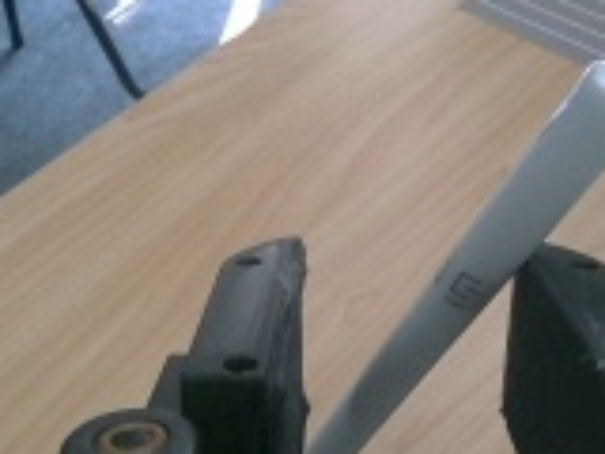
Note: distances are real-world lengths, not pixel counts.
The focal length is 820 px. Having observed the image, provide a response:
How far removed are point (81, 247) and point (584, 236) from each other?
23.5 cm

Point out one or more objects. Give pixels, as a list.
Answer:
- white utensil handle (478, 274)

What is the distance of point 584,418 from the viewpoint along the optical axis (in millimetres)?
79

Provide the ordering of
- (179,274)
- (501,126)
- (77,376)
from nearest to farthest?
1. (77,376)
2. (179,274)
3. (501,126)

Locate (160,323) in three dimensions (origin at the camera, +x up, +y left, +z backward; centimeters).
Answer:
(-4.3, 6.2, -36.4)

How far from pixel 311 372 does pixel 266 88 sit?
0.604 ft

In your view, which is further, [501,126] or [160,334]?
[501,126]

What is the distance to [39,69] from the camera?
157.6cm

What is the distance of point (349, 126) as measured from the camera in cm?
42.7

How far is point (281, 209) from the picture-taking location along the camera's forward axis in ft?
1.303

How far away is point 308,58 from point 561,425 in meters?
0.400

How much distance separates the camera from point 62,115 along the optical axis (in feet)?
4.854

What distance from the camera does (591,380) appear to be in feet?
0.255

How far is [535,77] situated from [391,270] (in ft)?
0.465

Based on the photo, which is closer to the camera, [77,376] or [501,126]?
[77,376]

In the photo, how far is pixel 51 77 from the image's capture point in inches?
61.17

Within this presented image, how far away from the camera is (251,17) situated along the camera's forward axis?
1559mm

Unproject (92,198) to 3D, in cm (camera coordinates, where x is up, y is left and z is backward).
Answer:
(1.4, 10.6, -42.4)
